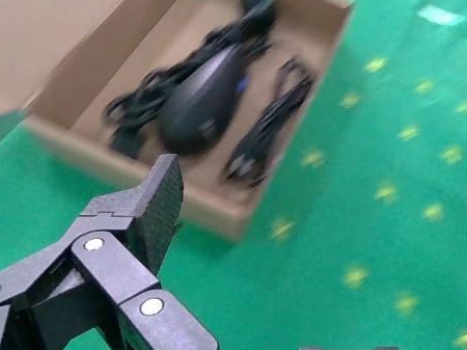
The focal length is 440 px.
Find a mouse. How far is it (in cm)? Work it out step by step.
Location: (198, 109)
Endpoints: (164, 146), (246, 63)
Span in the image = √((246 - 164)² + (146 - 63)²) = 117 px
Real span ≈ 9.4 cm
Depth = focal length · real span / span in the image = 440 · 9.4 / 117 = 35.4 cm
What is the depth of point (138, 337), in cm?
8.1
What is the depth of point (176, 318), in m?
0.08
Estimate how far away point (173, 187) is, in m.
0.15
